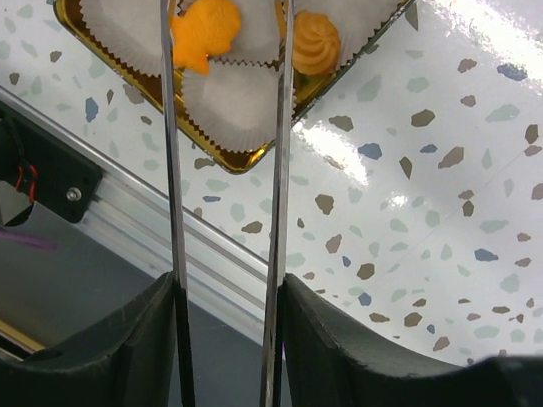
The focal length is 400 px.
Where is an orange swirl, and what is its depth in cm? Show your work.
Position in the image: (317, 41)
Edges: (316, 75), (318, 14)
Apparent size = √((318 - 316)² + (75 - 14)²) = 61 px
Actual size ≈ 3.7 cm
Distance from the camera = focal length × actual size / apparent size = 400 × 3.7 / 61 = 24.3 cm
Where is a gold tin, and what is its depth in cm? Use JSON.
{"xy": [310, 88], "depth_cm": 26.2}
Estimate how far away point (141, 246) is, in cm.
39.8
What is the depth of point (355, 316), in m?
0.387
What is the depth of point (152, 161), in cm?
35.2
